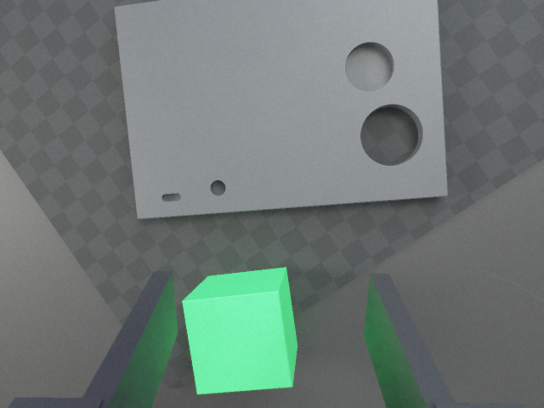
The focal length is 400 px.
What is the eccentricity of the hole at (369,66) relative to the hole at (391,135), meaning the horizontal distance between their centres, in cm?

3.6cm

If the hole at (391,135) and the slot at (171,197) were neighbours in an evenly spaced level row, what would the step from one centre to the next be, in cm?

12.1cm

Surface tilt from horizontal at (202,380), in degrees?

0°

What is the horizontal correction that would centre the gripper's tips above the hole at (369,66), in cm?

9.8cm

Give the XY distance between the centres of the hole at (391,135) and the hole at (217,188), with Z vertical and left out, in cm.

9.5cm

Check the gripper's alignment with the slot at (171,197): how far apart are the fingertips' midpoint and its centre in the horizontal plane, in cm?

7.1cm

